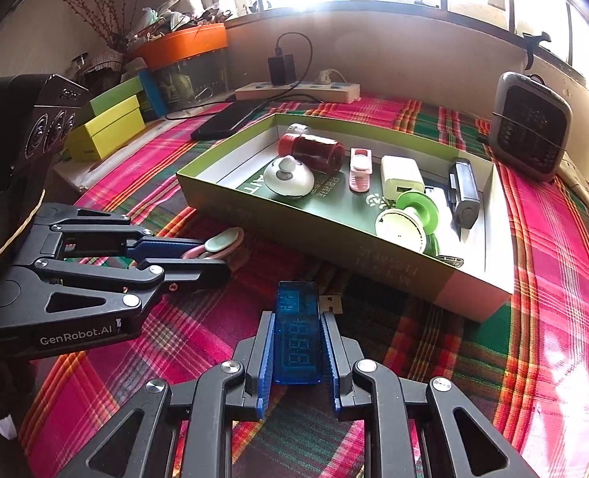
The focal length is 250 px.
What's the camera depth reading for pixel (x=152, y=235)? No need to be exact. Write numbers in words.
five inches
Depth reading at pixel (x=101, y=194)? No need to be exact. Write numbers in words.
eleven inches
Estimate how far from the lens pixel (x=358, y=75) is. No need to be exact. Write numbers in words.
seventeen inches
Guess how far pixel (x=287, y=335) is from the lens. No need to be exact. Write numbers in words.
four inches
What distance separates pixel (x=179, y=356) from the camera? No need to be exact. Write numbers in words.
five inches
What is the Euclidean distance between pixel (x=358, y=75) and pixel (x=276, y=394)? No need to be exact. Write numbers in words.
twenty-two inches
What's the distance to pixel (x=128, y=245) from the camera position? No need to be exact. Write numbers in words.
five inches
camera to pixel (x=276, y=394) distance pls
No need to be exact. Write numbers in words.
four inches
